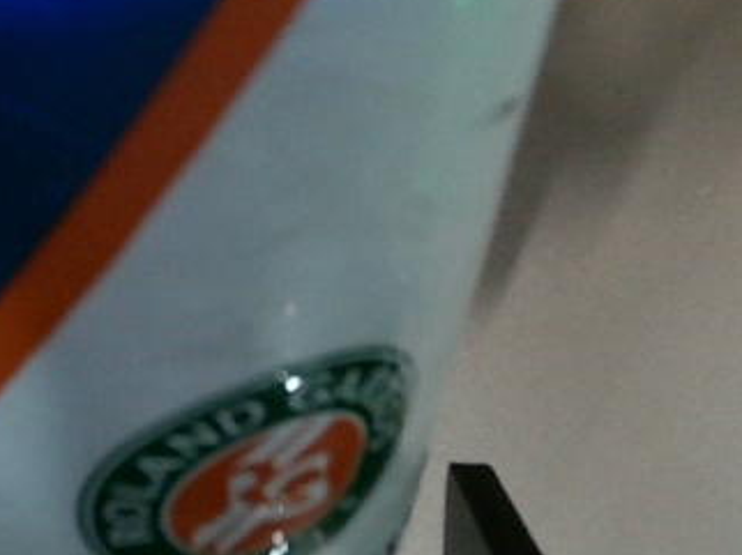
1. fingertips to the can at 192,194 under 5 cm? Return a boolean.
False
